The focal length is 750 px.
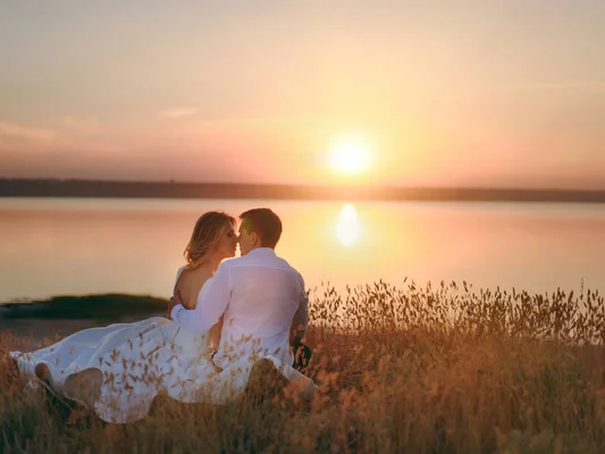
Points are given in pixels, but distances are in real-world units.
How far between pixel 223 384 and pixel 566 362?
2.85 metres

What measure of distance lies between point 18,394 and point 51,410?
0.43 meters

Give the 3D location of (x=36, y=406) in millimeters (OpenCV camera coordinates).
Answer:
(-1993, 1350, 5582)

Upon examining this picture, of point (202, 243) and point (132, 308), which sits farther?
point (132, 308)

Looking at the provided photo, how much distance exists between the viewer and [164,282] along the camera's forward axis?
2736 cm

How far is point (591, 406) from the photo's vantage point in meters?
5.95

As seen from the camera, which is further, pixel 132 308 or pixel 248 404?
pixel 132 308

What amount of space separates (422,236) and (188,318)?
1920 inches

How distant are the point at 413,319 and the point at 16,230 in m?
55.0

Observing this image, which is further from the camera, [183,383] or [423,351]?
[423,351]

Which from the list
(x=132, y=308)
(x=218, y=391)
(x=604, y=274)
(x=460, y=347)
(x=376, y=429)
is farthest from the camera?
(x=604, y=274)

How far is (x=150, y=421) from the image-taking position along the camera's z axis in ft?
16.6

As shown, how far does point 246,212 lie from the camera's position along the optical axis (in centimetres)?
629

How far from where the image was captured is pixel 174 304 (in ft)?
21.5

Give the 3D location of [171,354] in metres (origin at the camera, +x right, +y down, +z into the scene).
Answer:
(-1.11, 1.09, 6.35)

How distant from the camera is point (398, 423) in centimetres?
541

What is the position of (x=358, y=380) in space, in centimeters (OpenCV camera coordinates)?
(59, 163, 792)

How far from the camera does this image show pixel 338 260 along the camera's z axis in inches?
1361

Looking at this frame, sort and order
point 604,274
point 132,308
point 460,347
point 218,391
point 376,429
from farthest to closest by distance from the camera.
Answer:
point 604,274
point 132,308
point 460,347
point 218,391
point 376,429

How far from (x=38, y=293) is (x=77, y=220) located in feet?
188

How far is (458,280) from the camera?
27323 millimetres

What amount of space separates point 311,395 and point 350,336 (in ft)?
10.6

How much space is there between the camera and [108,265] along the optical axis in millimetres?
34039
